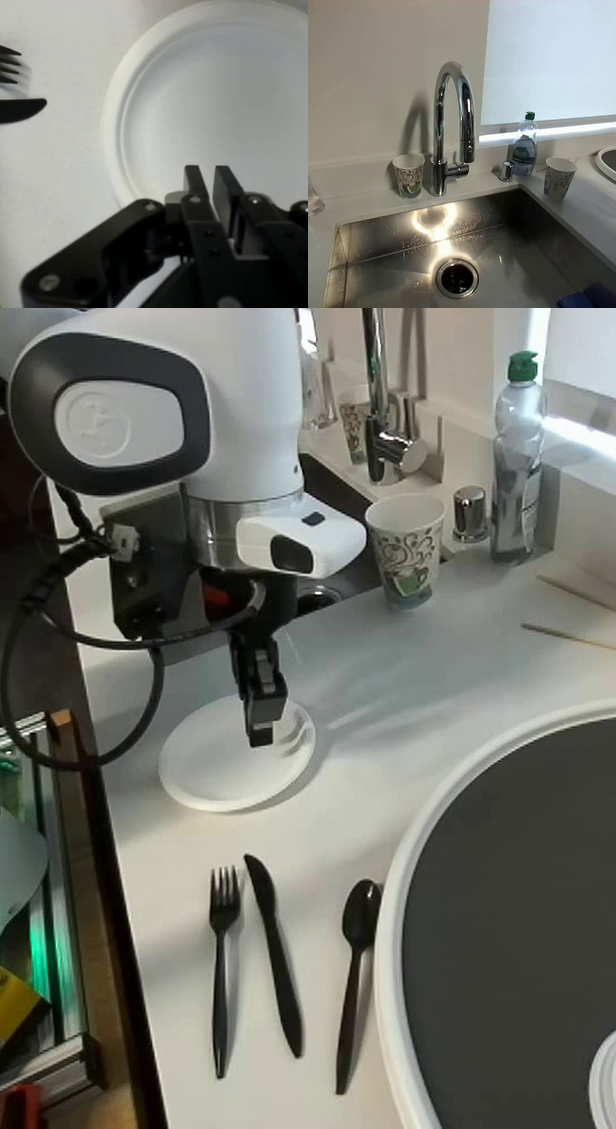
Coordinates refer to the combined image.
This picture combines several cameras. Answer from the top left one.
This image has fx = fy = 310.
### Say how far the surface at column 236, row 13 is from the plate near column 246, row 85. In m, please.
0.039 m.

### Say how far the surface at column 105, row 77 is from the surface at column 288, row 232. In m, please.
0.137 m.

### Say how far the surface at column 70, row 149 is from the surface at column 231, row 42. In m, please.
0.117 m.

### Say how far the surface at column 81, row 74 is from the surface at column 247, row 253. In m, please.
0.138 m.

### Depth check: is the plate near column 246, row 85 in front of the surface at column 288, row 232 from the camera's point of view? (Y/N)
N.

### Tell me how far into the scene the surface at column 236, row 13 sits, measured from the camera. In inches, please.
6.7 in.

